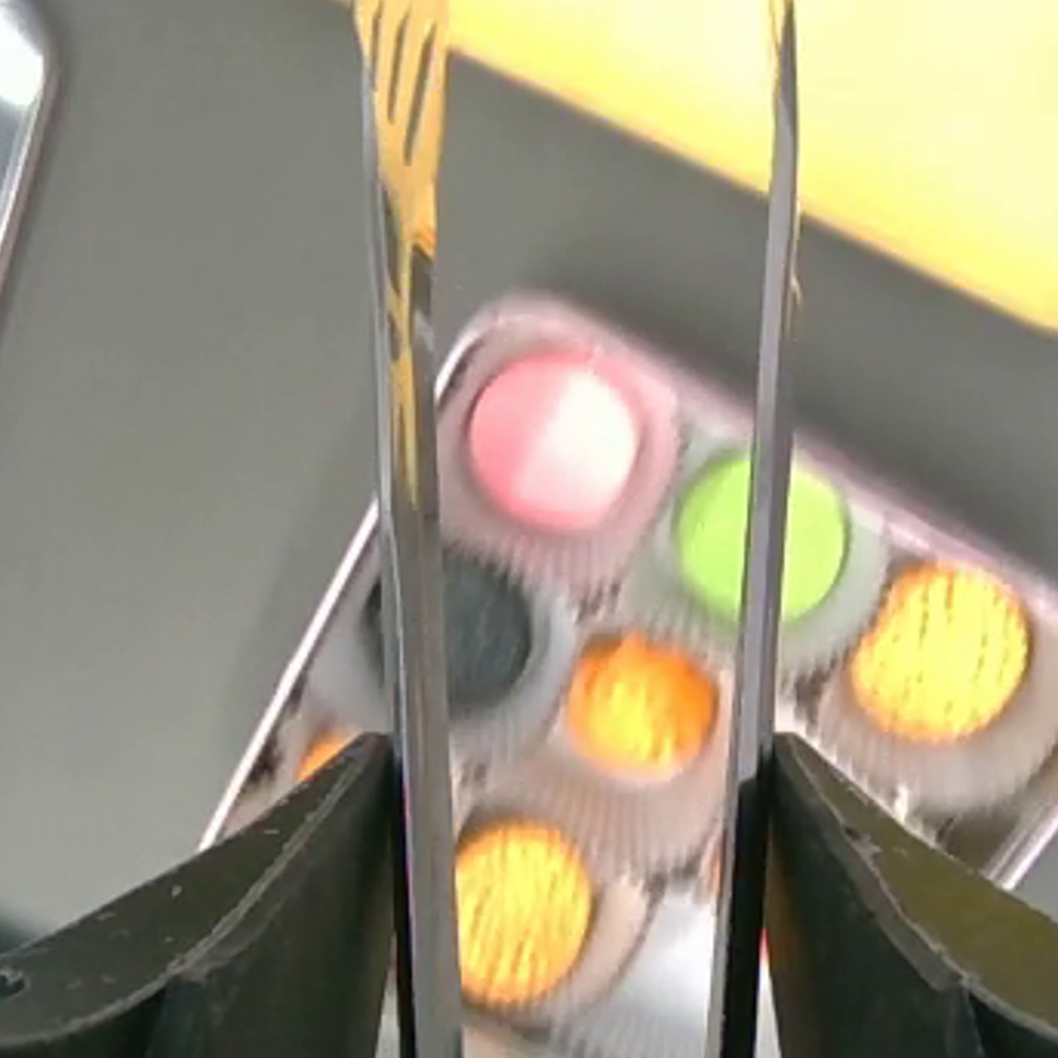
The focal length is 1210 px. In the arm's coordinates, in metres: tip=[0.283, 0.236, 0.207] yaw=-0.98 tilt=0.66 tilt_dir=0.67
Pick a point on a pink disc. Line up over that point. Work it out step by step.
Pink disc: at (552, 432)
Going straight down, the gripper lands at: (624, 536)
Error right in the image: about -0.020 m
Error up in the image: about 0.024 m
Image right, in the arm's axes = (cos(yaw), sin(yaw)) = (cos(-0.98), sin(-0.98)) = (0.557, -0.830)
Image up, in the arm's axes = (-sin(yaw), cos(yaw)) = (0.830, 0.557)
Move = error right * image right + error up * image up = -0.020 * (0.557, -0.830) + 0.024 * (0.830, 0.557) = (0.009, 0.030) m
Target = tip + move = (0.283, 0.236) + (0.009, 0.030) = (0.292, 0.266) m
Distance to move = sqrt(0.009^2 + 0.030^2) = 0.031 m
Lined up before the move (within 0.02 m)? 0.031 >= 0.02, so no
